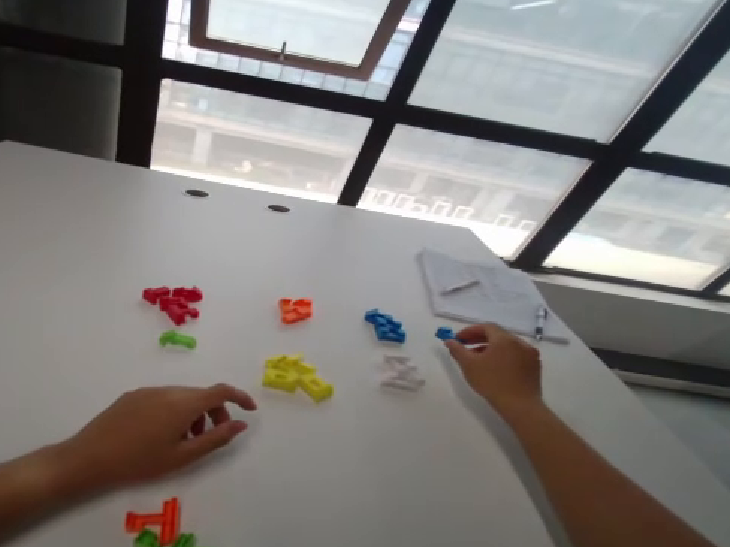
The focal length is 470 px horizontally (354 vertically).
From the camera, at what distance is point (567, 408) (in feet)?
2.15

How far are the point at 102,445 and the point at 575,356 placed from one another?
689 mm

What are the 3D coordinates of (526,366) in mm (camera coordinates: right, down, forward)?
(164, 134, 554)

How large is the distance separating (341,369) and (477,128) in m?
1.43

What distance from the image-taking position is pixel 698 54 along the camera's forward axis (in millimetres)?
1741

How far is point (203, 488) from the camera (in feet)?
1.11

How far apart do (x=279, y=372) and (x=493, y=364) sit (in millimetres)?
230

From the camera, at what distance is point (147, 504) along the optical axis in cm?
30.8

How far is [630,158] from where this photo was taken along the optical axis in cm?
192.8

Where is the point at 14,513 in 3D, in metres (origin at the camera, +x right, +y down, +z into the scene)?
(-0.225, 0.209, 0.252)

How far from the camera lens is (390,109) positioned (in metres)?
1.57

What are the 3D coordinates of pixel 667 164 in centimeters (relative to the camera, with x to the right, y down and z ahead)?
(101.0, -50.0, 196.7)

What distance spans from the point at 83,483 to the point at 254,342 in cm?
29.7

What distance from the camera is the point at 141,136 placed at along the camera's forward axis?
5.007 ft

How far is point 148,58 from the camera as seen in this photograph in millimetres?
1409

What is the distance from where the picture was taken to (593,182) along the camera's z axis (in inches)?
76.52
